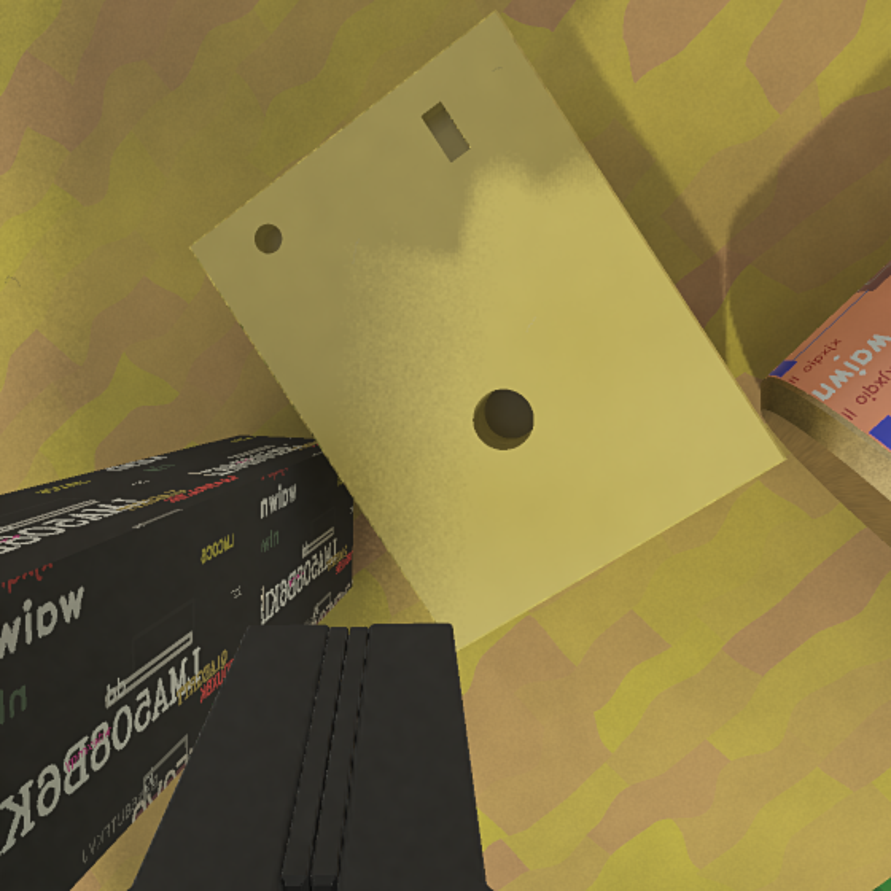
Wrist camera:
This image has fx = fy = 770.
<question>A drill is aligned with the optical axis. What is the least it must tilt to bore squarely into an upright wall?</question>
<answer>About 79°</answer>
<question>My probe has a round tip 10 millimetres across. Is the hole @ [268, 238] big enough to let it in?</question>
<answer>No</answer>
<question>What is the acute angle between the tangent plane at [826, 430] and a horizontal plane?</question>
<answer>About 63°</answer>
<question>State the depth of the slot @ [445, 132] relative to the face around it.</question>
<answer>About 4 millimetres</answer>
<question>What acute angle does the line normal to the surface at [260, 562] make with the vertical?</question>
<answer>About 90°</answer>
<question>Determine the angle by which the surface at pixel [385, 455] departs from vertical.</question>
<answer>About 90°</answer>
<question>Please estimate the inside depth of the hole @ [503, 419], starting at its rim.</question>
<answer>About 20 millimetres</answer>
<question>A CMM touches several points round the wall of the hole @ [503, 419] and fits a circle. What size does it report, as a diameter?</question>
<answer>About 11 millimetres</answer>
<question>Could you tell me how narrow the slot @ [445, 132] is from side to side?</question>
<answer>About 4 millimetres</answer>
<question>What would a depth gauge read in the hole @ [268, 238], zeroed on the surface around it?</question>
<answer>About 5 millimetres</answer>
